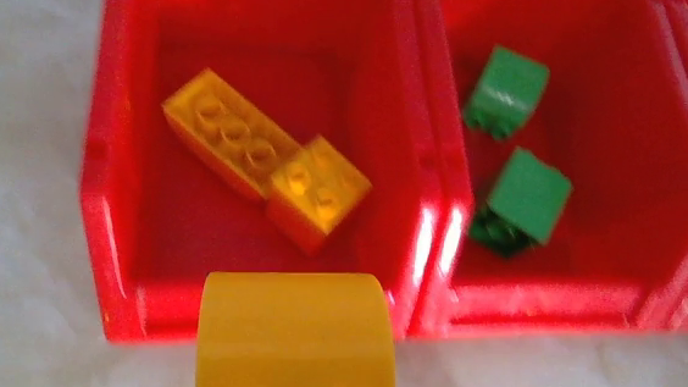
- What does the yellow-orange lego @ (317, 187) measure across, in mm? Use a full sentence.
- Width-wise, the yellow-orange lego @ (317, 187) comes in at 43 mm.
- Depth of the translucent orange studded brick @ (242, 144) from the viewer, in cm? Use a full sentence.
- The camera sees the translucent orange studded brick @ (242, 144) at a depth of 22.2 cm.
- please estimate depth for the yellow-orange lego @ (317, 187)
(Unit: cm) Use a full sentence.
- The yellow-orange lego @ (317, 187) has a depth from the camera of 20.2 cm.
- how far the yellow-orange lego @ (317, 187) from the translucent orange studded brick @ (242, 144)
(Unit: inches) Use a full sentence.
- The estimated distance from the translucent orange studded brick @ (242, 144) to the yellow-orange lego @ (317, 187) is 1.8 in.
